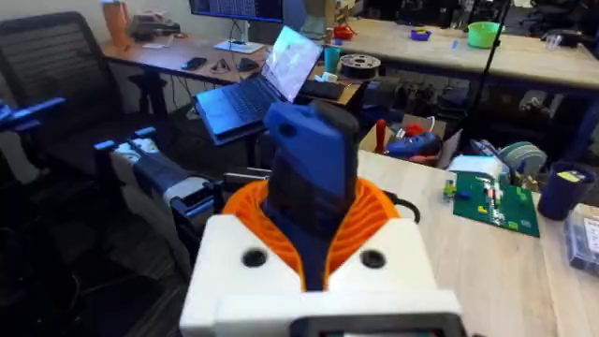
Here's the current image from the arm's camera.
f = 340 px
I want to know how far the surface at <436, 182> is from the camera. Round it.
79cm
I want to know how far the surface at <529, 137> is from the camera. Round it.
219cm
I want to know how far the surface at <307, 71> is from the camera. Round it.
103cm
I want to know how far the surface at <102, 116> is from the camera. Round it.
190cm
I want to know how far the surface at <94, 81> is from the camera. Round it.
186cm
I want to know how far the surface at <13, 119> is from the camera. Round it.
99cm
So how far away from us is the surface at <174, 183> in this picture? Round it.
44cm
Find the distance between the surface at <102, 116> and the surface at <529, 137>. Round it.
258cm
